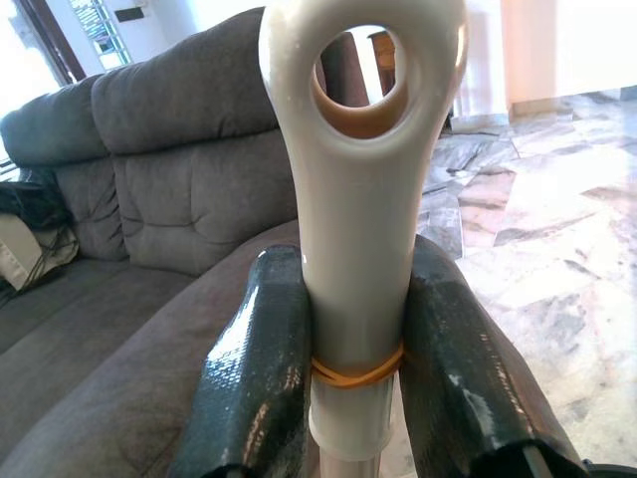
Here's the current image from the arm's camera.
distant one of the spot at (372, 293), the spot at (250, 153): the spot at (250, 153)
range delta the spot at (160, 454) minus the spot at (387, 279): 42 cm
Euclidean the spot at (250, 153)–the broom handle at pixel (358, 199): 80 cm
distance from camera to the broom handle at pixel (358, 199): 6 cm
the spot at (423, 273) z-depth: 8 cm
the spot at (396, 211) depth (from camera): 6 cm
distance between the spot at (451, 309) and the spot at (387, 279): 1 cm
